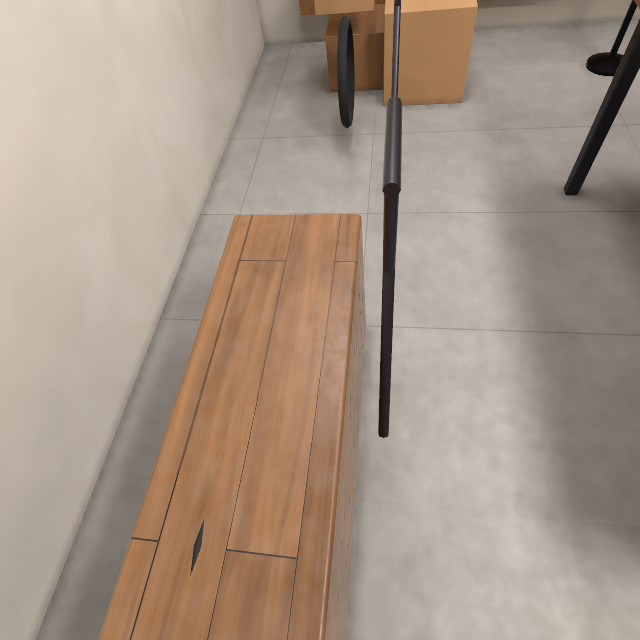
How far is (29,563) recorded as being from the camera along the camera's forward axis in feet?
3.60

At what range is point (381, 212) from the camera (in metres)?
1.88

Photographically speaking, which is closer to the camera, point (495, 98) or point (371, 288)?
point (371, 288)

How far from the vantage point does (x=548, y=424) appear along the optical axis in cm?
128.5

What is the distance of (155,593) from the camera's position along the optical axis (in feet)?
2.20

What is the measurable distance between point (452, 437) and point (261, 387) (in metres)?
0.72

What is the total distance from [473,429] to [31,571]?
1288 mm

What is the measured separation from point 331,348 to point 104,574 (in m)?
0.97

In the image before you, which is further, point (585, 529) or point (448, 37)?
point (448, 37)

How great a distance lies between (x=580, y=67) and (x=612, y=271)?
1484mm

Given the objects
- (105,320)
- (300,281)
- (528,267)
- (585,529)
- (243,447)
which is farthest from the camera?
(528,267)

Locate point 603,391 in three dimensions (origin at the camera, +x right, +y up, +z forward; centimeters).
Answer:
(89.0, -22.4, 132.2)

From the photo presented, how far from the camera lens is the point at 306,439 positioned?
78.2 centimetres

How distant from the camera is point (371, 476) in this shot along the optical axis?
1.26 m

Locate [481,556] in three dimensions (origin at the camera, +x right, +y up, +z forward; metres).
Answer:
(0.428, -0.626, 1.115)

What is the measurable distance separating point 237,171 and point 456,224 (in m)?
1.13

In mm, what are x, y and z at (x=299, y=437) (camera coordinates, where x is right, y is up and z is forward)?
(-38, -219, 786)

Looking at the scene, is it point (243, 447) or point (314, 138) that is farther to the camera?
point (314, 138)

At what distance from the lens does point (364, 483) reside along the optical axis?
1.25m

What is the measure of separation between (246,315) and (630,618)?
3.832ft

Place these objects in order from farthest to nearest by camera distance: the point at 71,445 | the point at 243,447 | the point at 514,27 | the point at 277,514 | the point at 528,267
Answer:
the point at 514,27 > the point at 528,267 > the point at 71,445 > the point at 243,447 > the point at 277,514

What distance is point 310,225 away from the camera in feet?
3.59

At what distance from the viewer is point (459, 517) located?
1172mm
